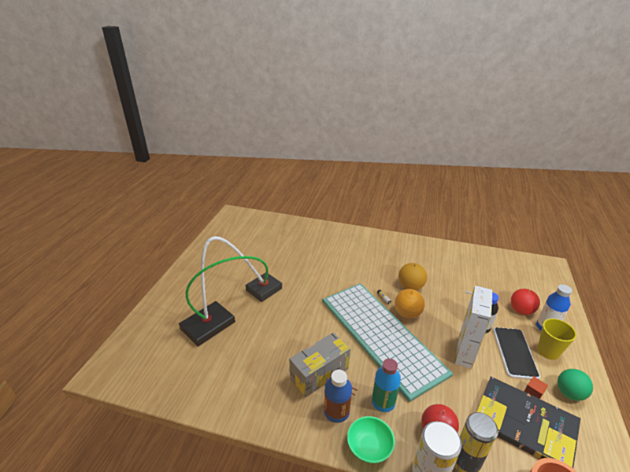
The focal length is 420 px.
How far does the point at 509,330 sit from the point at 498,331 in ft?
0.108

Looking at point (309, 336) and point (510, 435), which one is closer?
point (510, 435)

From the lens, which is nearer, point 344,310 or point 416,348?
point 416,348

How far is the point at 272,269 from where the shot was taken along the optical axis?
1.261m

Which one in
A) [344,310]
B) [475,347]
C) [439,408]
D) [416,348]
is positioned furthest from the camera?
[344,310]

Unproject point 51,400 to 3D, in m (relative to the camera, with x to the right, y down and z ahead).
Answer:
(-1.095, 0.682, 1.725)

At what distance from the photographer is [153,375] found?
3.112 feet

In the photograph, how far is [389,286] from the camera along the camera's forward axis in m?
1.203

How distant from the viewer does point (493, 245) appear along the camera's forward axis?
265.1 cm

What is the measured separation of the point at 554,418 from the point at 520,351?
17.9 cm

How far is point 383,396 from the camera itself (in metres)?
0.849

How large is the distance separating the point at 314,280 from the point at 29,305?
177.9cm

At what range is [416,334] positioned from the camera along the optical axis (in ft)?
3.467

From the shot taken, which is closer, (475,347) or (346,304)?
(475,347)

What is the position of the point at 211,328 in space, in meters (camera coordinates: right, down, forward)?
(-0.257, 0.230, 1.032)

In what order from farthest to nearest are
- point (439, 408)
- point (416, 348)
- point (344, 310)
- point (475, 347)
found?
1. point (344, 310)
2. point (416, 348)
3. point (475, 347)
4. point (439, 408)

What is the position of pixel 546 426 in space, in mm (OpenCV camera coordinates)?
(469, 387, 840)

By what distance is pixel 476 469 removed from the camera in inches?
29.77

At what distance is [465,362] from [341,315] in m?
0.317

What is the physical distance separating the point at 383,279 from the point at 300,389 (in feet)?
1.462

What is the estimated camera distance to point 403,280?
1160 millimetres

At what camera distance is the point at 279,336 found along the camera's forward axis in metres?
1.047

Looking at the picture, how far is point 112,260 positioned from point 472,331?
7.249ft
